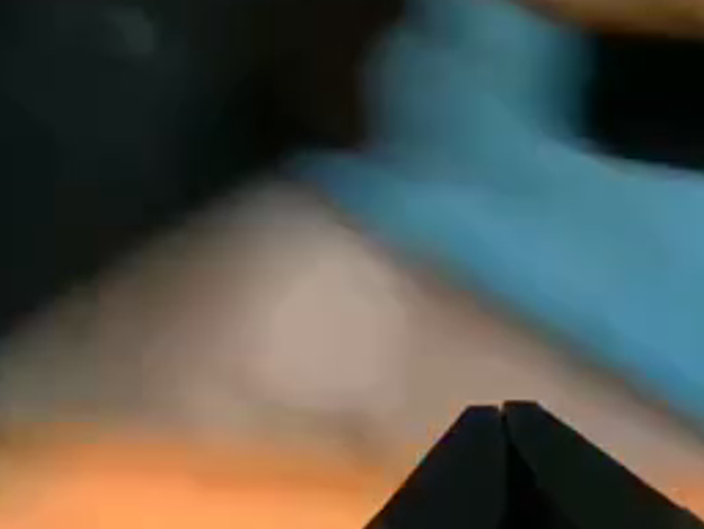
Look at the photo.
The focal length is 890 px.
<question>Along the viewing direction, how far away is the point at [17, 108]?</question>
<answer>The camera is 3.7 in from the point at [17, 108].</answer>
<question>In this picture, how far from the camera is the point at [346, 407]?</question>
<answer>Approximately 8.2 in.</answer>
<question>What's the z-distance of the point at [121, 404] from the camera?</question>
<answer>8.5 in, roughly.</answer>
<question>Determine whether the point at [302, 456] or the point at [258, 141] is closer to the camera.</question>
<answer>Should be the point at [258, 141].</answer>
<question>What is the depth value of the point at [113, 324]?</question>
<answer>Depth: 9.0 in.</answer>
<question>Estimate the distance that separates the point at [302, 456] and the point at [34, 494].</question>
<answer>The distance is about 2.4 in.</answer>
